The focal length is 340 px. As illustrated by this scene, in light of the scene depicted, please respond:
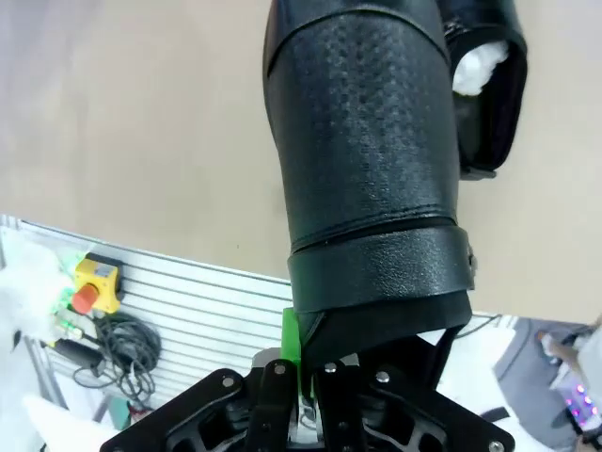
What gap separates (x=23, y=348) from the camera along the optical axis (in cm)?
62.0

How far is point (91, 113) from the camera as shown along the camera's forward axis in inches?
11.97

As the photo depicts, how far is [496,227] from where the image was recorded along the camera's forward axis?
35.2 cm

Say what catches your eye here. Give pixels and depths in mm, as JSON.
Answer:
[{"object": "glossy black leather dress shoe", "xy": [363, 140], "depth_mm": 91}]

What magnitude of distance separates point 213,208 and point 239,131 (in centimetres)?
8.6

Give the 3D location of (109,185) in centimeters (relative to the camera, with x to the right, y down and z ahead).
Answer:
(-21.2, -5.2, 33.8)

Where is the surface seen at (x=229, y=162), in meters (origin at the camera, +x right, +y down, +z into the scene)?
(-0.071, -0.069, 0.328)

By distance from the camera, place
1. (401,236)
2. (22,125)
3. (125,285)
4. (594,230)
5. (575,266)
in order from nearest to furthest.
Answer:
(401,236) → (22,125) → (594,230) → (575,266) → (125,285)

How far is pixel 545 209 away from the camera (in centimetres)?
34.1

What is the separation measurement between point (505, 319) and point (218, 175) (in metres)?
0.58

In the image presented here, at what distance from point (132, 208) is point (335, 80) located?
32.5 centimetres

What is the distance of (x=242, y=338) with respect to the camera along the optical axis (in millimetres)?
595

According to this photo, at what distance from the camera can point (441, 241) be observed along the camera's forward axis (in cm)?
9.0

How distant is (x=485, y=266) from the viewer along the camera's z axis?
374 millimetres

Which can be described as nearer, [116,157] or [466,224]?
[116,157]

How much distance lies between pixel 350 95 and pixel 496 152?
0.20m

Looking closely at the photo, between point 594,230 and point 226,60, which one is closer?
point 226,60

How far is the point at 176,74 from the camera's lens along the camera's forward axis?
291 mm
